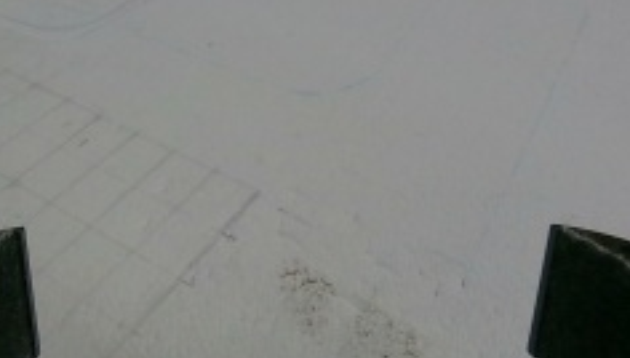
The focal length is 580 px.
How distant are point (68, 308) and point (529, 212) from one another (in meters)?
0.164

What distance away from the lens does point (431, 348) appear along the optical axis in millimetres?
176

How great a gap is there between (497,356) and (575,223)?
6.9 cm

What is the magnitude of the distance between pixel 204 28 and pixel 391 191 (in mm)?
135

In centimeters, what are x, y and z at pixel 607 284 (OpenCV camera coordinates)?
(4.0, 1.5, 8.7)

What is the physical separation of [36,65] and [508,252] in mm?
213

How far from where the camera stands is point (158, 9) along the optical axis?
0.990 ft

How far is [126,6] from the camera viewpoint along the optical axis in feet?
0.986

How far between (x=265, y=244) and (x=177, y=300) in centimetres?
3.7

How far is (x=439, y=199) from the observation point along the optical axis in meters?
0.222

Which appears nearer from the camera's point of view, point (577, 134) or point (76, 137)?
point (76, 137)

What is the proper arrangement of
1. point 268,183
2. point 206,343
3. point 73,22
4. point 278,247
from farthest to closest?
point 73,22
point 268,183
point 278,247
point 206,343

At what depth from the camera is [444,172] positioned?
23.4 cm

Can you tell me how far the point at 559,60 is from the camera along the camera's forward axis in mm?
302

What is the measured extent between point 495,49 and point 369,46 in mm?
61

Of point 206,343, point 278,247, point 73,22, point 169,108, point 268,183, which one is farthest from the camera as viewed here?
point 73,22

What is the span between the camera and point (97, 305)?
16.9cm

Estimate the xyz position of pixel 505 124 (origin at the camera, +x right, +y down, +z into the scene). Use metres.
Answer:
(0.078, -0.022, 0.260)

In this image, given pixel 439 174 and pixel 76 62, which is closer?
pixel 439 174

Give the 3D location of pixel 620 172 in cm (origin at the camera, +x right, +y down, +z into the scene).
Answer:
(11.6, -0.2, 24.6)

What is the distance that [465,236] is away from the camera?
0.692 feet

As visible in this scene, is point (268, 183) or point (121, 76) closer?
point (268, 183)

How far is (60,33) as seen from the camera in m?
0.277
